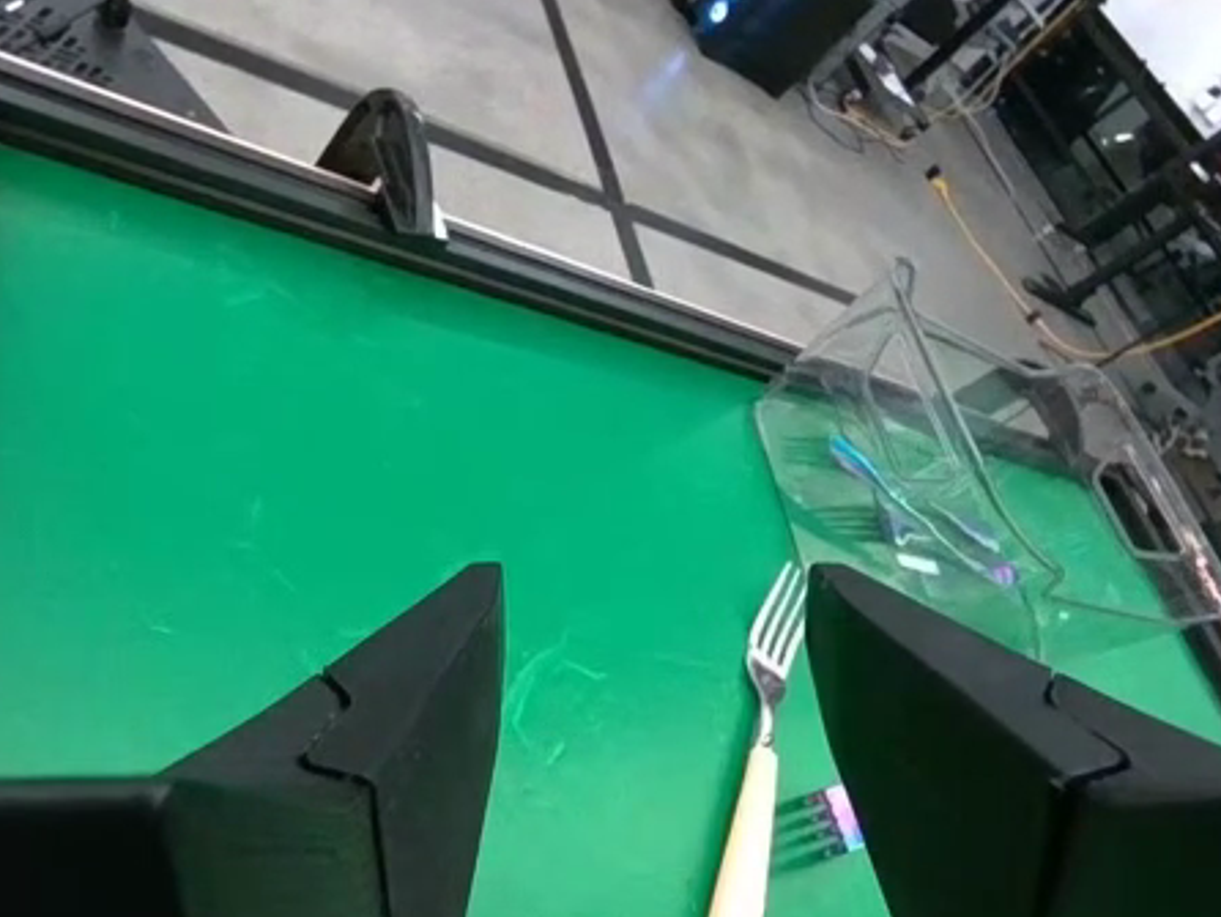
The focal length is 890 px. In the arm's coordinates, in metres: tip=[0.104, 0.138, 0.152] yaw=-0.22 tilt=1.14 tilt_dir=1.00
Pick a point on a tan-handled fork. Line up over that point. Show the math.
Tan-handled fork: at (776, 630)
Where the gripper would land: (216, 866)
Gap right in the image ≈ 0.212 m
Gap up in the image ≈ 0.125 m
Image right, in the arm's axes = (cos(yaw), sin(yaw)) = (cos(-0.22), sin(-0.22)) = (0.976, -0.218)
Image up, in the arm's axes = (-sin(yaw), cos(yaw)) = (0.218, 0.976)
Move = gap right · image right + gap up · image up = 0.212 · (0.976, -0.218) + 0.125 · (0.218, 0.976) = (0.234, 0.076) m
Target = tip + move = (0.104, 0.138) + (0.234, 0.076) = (0.338, 0.214) m
Distance to move = √(0.234² + 0.076²) = 0.246 m
Already lined up (within 0.02 m)? 0.246 ≥ 0.02, so no
